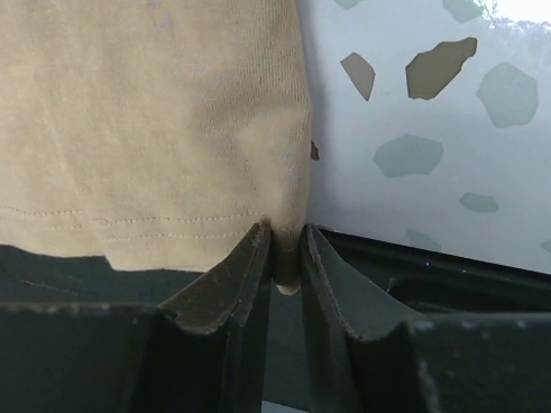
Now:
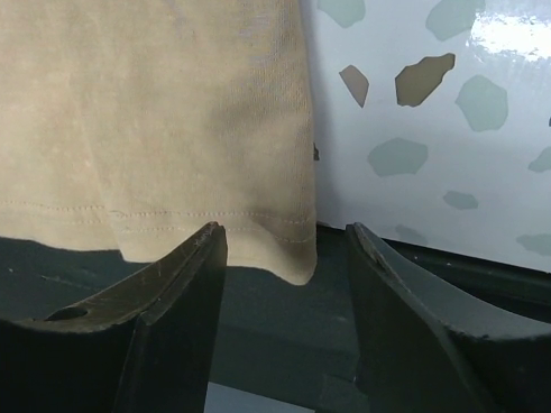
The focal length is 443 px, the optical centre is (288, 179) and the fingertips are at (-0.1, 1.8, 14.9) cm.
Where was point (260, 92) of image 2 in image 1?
[249, 85]
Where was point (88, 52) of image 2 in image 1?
[52, 42]
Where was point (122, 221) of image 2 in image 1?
[107, 229]
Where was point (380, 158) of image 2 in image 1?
[388, 157]
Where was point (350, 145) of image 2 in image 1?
[353, 143]
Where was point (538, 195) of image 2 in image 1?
out of view
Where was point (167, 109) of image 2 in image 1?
[146, 105]
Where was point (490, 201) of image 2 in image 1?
[514, 204]
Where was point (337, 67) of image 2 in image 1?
[338, 55]
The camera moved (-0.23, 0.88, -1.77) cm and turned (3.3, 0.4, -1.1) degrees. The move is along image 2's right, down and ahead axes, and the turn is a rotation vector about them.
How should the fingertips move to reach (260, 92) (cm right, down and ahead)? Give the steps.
Same point in image 1: (249, 85)
Lens distortion: small
Without the rotation = (249, 85) rotated by (-3.3, -0.4, 1.1) degrees = (248, 111)
Parallax in y = 111 - 92 = 19 px
Pixels from centre = 111 - 179 = -68 px
Depth = (focal length * move down - pixels from centre * move ahead) / parallax = (443 * 0.88 - (-68) * (-1.77)) / 19 = (389.84 - 120.36) / 19 = 269.48 / 19 = 14.2 cm
Right of the camera = (x - centre x) * depth / focal length = (260 - 288) * 14.2 / 443 = -0.9 cm
Down from the camera = (y - centre y) * depth / focal length = (92 - 179) * 14.2 / 443 = -2.8 cm
From the fingertips = (right, down, depth) - fingertips = (-0.9, -2.8, 14.2) - (-0.1, 1.8, 14.9) = (-0.8, -4.6, -0.7) cm
If I closed now, would that point be between the fingertips? no
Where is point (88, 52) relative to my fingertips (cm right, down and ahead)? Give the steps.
Same point in image 1: (52, 42)
Lens distortion: small
Without the rotation = (52, 42) rotated by (-3.3, -0.4, 1.1) degrees = (54, 65)
Parallax in x = 54 - 88 = -34 px
Pixels from centre = 54 - 288 = -234 px
Depth = (focal length * move right - pixels from centre * move ahead) / parallax = (443 * (-0.23) - (-234) * (-1.77)) / (-34) = (-101.89 - 414.18) / (-34) = -516.07 / (-34) = 15.2 cm
Right of the camera = (x - centre x) * depth / focal length = (88 - 288) * 15.2 / 443 = -6.9 cm
Down from the camera = (y - centre y) * depth / focal length = (52 - 179) * 15.2 / 443 = -4.4 cm
From the fingertips = (right, down, depth) - fingertips = (-6.9, -4.4, 15.2) - (-0.1, 1.8, 14.9) = (-6.8, -6.2, 0.3) cm
If I closed now, would that point be between the fingertips? no
